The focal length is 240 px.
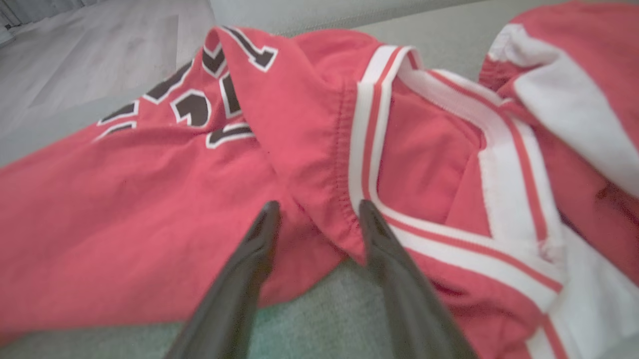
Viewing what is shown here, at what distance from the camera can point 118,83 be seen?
1098 millimetres

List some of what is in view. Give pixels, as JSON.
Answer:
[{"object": "red garment", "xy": [150, 199]}]

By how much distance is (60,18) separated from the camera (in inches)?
82.95

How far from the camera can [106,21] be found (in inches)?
70.87

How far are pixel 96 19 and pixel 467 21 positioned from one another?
9.276 feet

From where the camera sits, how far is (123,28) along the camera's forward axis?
1.626 metres

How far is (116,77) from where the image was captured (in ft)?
3.759

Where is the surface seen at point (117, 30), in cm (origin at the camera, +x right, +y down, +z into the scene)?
(-141.8, -113.0, 162.4)

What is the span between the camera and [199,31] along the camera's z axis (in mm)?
1417

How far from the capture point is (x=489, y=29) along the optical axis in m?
0.288

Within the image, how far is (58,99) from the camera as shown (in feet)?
3.481

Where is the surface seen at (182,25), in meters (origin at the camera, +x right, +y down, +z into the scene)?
(-0.885, -1.076, 1.532)
